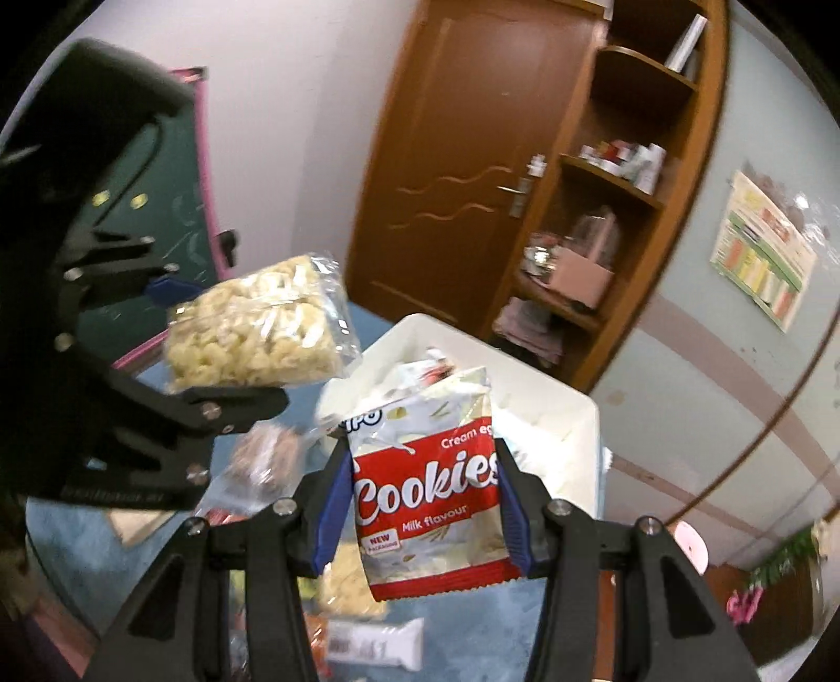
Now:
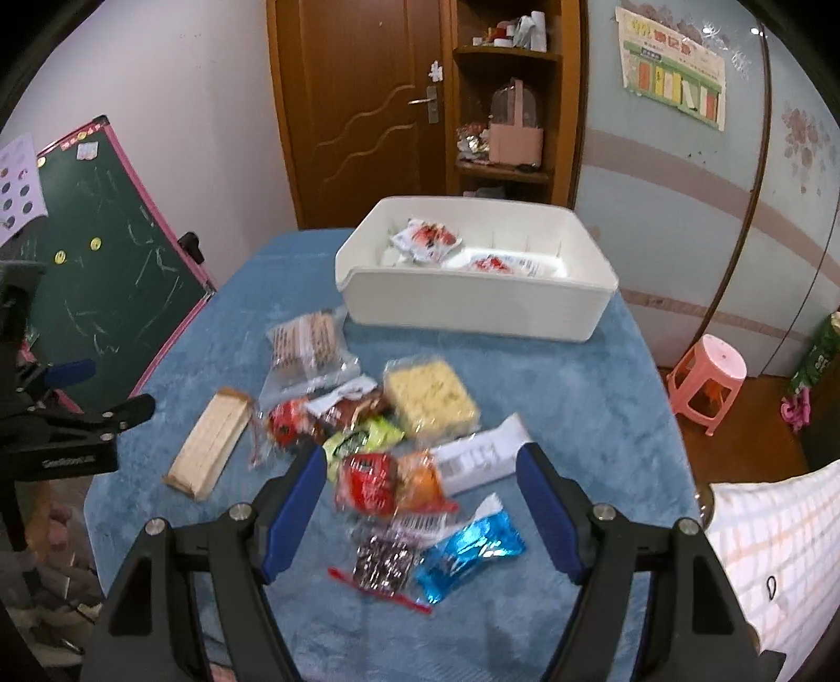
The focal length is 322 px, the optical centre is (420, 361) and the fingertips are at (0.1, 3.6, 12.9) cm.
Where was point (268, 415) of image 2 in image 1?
[205, 510]
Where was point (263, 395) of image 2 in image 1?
[208, 491]
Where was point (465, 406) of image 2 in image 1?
[375, 604]
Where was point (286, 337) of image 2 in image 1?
[248, 444]
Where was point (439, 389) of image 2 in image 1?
[360, 577]
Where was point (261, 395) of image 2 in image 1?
[207, 490]
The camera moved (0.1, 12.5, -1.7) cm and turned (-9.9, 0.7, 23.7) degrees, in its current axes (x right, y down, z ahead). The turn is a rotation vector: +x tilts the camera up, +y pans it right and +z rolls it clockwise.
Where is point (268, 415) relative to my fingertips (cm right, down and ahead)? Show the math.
In image 1: (205, 510)
Lens distortion: too large to triangulate
Estimated depth ≈ 28.3 cm
Right of the camera ≈ -14.8 cm
Down from the camera ≈ 5.2 cm
Offset = (right, down, depth) - fingertips = (-14.8, 5.2, 28.3) - (0.1, 3.6, 12.9) = (-14.9, 1.6, 15.4) cm
Between the fingers? no
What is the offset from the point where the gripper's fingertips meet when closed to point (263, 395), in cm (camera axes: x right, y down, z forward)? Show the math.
In image 1: (208, 491)
Lens distortion: too large to triangulate
Estimated depth ≈ 29.4 cm
Right of the camera ≈ -15.8 cm
Down from the camera ≈ 3.4 cm
Offset = (right, down, depth) - fingertips = (-15.8, 3.4, 29.4) - (0.1, 3.6, 12.9) = (-15.9, -0.2, 16.5) cm
Between the fingers? no
